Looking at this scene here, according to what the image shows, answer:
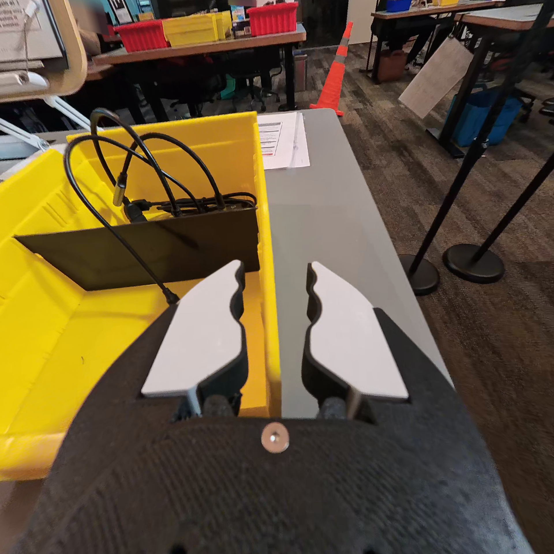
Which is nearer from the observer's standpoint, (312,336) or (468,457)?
(468,457)

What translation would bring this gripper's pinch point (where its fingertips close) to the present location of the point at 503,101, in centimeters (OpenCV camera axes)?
(58.2, -44.5, 45.2)

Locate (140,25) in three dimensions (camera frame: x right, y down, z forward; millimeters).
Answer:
(-736, -1355, 1252)

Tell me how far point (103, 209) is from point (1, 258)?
4.90 inches

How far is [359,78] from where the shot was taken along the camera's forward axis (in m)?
3.589

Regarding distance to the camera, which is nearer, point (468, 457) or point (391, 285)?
point (468, 457)

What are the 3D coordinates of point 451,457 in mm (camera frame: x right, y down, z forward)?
(39, 40, 51)

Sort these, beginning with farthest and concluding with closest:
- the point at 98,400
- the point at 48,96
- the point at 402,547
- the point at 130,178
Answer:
1. the point at 48,96
2. the point at 130,178
3. the point at 98,400
4. the point at 402,547

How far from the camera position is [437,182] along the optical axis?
5.289ft

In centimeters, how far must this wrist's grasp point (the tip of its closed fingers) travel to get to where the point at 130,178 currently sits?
25.9

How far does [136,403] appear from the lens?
0.197 ft

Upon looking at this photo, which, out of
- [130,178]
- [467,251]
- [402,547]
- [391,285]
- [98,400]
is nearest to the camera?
[402,547]

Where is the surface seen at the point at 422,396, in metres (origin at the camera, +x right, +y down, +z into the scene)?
(0.040, 0.032, 0.063)

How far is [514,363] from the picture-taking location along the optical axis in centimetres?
84.0

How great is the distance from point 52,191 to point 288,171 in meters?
0.295

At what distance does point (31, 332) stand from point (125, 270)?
8.1cm

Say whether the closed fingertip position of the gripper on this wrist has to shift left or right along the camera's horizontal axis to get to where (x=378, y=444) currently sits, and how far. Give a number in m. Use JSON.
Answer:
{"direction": "right", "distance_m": 0.022}

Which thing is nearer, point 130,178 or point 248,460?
point 248,460

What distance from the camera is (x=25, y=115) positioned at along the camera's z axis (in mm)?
1908

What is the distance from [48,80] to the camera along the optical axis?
0.331 m

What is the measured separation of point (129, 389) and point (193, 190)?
287 mm

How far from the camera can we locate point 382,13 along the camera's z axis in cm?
291.4

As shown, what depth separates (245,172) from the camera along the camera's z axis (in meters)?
0.293

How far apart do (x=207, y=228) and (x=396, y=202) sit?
63.96 inches

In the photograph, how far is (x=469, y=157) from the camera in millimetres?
691

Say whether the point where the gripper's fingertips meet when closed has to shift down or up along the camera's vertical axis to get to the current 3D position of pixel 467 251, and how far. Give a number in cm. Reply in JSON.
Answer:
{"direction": "up", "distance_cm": 12.1}

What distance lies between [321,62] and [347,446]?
6.298 meters
